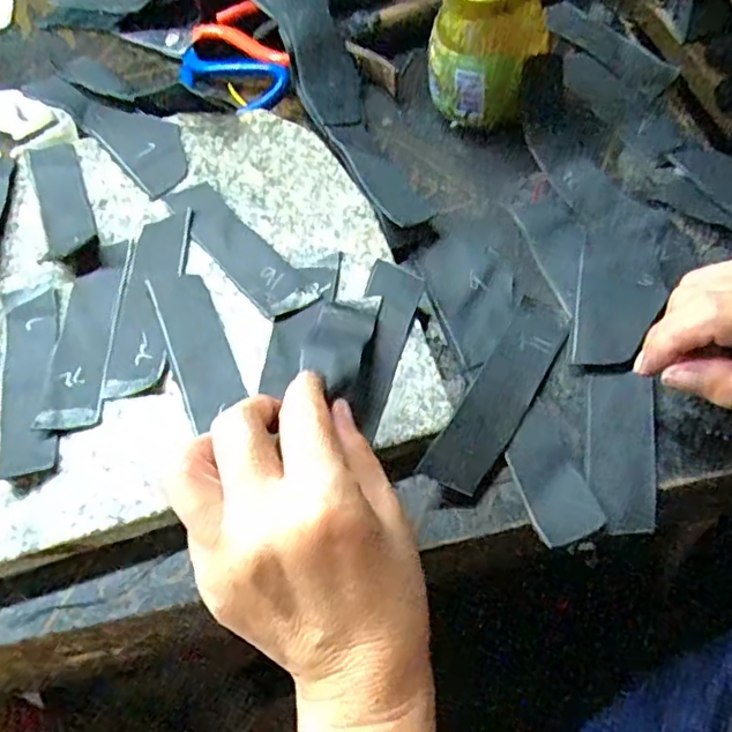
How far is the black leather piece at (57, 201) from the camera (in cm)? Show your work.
Edge pixels: (51, 145), (73, 254)
Physical size ≈ 6.9 cm
Apparent size = √((73 − 51)² + (254 − 145)²) = 111 px
Focal length ≈ 650 px
Depth = focal length × physical size / apparent size = 650 × 6.9 / 111 = 40.4 cm
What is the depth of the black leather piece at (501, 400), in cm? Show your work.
Edge pixels: (556, 309), (442, 487)
Physical size ≈ 10.5 cm
Apparent size = √((556 − 442)² + (487 − 309)²) = 211 px
Depth = focal length × physical size / apparent size = 650 × 10.5 / 211 = 32.3 cm
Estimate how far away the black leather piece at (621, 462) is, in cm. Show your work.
Edge pixels: (618, 373), (623, 534)
Physical size ≈ 7.5 cm
Apparent size = √((623 − 618)² + (534 − 373)²) = 161 px
Depth = focal length × physical size / apparent size = 650 × 7.5 / 161 = 30.3 cm
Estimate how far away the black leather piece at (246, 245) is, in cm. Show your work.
Edge pixels: (162, 198), (314, 302)
Physical size ≈ 10.4 cm
Apparent size = √((314 − 162)² + (302 − 198)²) = 184 px
Depth = focal length × physical size / apparent size = 650 × 10.4 / 184 = 36.7 cm
